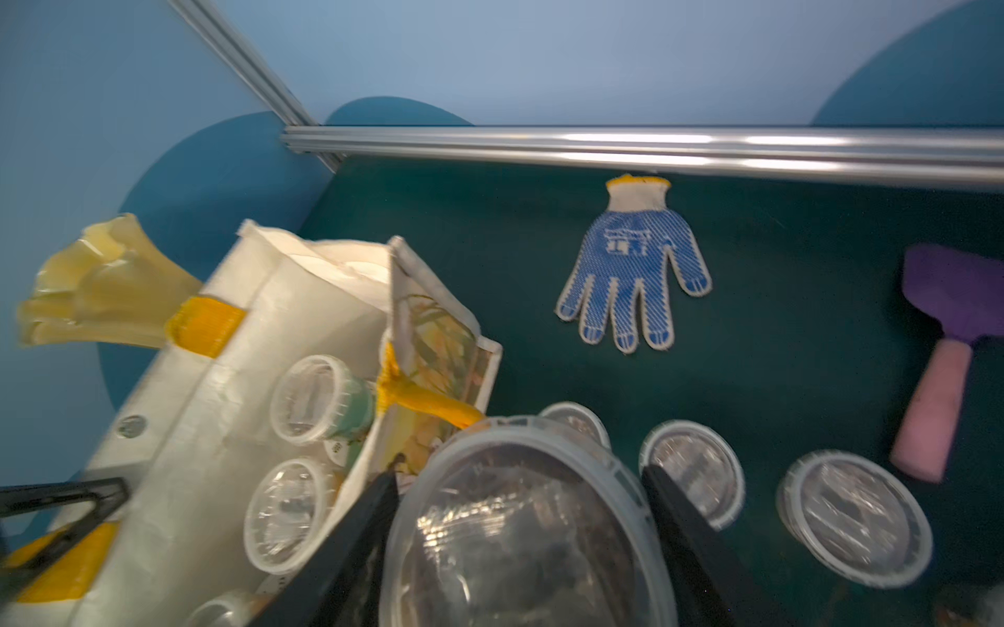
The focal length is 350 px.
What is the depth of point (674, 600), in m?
0.061
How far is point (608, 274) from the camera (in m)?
0.408
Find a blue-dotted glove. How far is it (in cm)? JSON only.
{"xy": [639, 233], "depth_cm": 41.5}
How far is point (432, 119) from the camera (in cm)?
57.5
